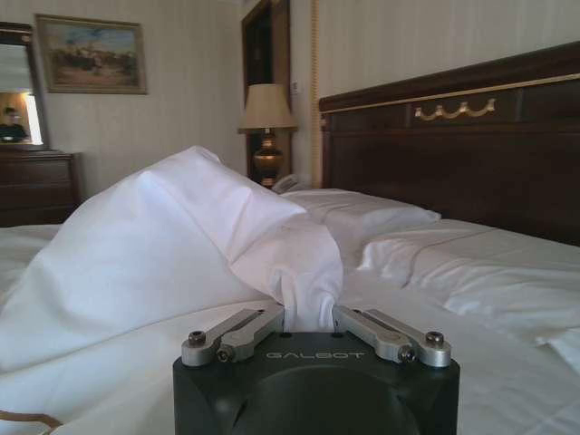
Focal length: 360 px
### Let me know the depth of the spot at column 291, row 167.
around 2.77 m

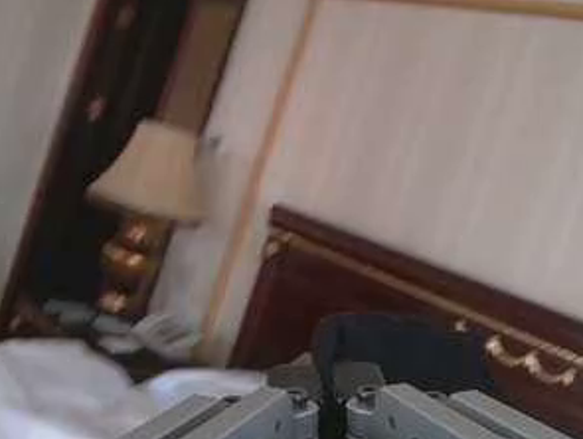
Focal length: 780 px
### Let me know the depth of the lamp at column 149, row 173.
around 2.76 m

